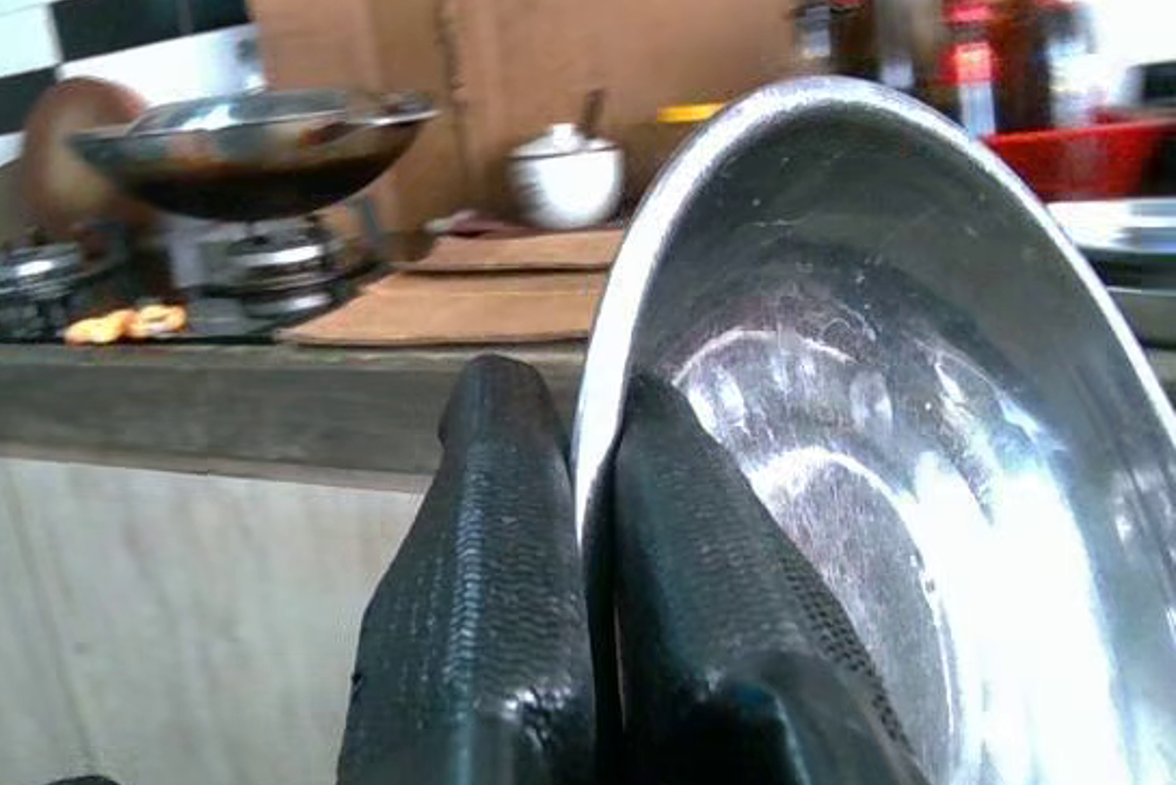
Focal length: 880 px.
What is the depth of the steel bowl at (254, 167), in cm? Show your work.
True size ≈ 11.8 cm
Opposite edges: (249, 93), (259, 220)
Apparent size = √((259 - 249)² + (220 - 93)²) = 127 px
Depth = focal length · true size / apparent size = 880 · 11.8 / 127 = 81.8 cm
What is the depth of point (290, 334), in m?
0.64
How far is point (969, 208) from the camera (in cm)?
15.7
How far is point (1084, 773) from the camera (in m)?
0.16
